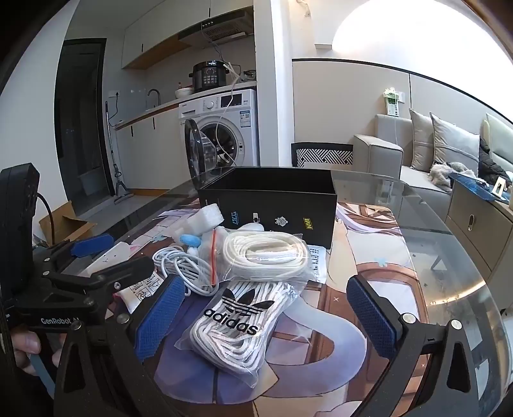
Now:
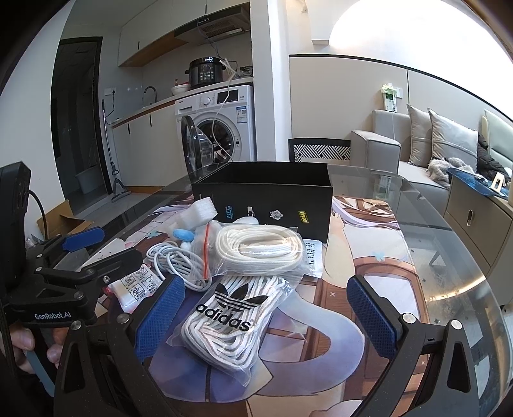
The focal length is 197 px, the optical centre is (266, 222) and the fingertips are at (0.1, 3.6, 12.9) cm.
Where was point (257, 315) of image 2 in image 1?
[264, 319]
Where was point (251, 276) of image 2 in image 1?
[257, 282]
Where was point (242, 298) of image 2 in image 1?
[249, 303]
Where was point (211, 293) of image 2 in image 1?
[219, 298]
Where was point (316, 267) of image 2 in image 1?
[320, 273]
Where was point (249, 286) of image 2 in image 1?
[256, 291]
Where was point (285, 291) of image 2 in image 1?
[291, 296]
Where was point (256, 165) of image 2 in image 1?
[261, 172]
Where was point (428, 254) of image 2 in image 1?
[430, 259]
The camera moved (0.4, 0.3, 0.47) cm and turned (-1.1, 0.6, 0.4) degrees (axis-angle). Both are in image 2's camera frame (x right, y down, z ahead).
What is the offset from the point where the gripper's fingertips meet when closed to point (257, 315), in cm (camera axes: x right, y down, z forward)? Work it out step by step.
Match in image 1: (264, 319)
Lens distortion: small
Without the rotation = (264, 319) rotated by (1.1, -0.6, -0.4) degrees = (263, 314)
Disparity in x = 263 - 257 = 6 px, too small to triangulate
Estimated depth ≈ 13.0 cm
Right of the camera ≈ -0.6 cm
Down from the camera ≈ 6.7 cm
From the fingertips = (right, down, depth) - fingertips = (-0.6, 6.7, 13.0) - (0.1, 3.6, 12.9) = (-0.7, 3.1, 0.1) cm
If I closed now, would that point be between the fingertips? no
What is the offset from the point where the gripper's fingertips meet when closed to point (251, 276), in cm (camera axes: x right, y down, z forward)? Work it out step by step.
Match in image 1: (257, 282)
Lens distortion: small
Without the rotation = (257, 282) rotated by (1.1, -0.6, -0.4) degrees = (255, 278)
Disparity in x = 255 - 251 = 4 px, too small to triangulate
Estimated depth ≈ 16.3 cm
Right of the camera = (x - centre x) × depth / focal length = (251 - 266) × 16.3 / 197 = -1.2 cm
Down from the camera = (y - centre y) × depth / focal length = (276 - 222) × 16.3 / 197 = 4.5 cm
From the fingertips = (right, down, depth) - fingertips = (-1.2, 4.5, 16.3) - (0.1, 3.6, 12.9) = (-1.3, 0.9, 3.4) cm
If I closed now, would that point be between the fingertips? no
